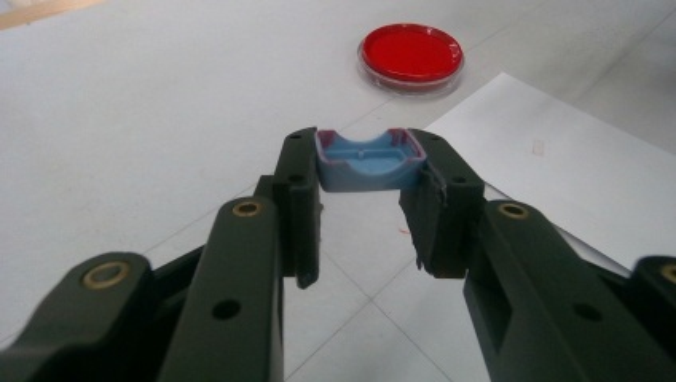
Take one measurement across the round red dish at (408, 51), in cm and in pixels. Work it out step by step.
Real size: about 7.5 cm
Opposite edges: (361, 54), (461, 54)
Size in pixels = 461 - 361 = 100 px
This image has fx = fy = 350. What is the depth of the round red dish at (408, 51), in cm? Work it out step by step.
Distance = focal length * real size / size in pixels = 350 * 7.5 / 100 = 26.2 cm
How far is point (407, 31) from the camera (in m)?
0.281
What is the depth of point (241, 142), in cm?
22.1
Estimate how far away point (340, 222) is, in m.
0.184
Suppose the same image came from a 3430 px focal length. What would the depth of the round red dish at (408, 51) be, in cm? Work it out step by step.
Distance = focal length * real size / size in pixels = 3430 * 7.5 / 100 = 257.2 cm
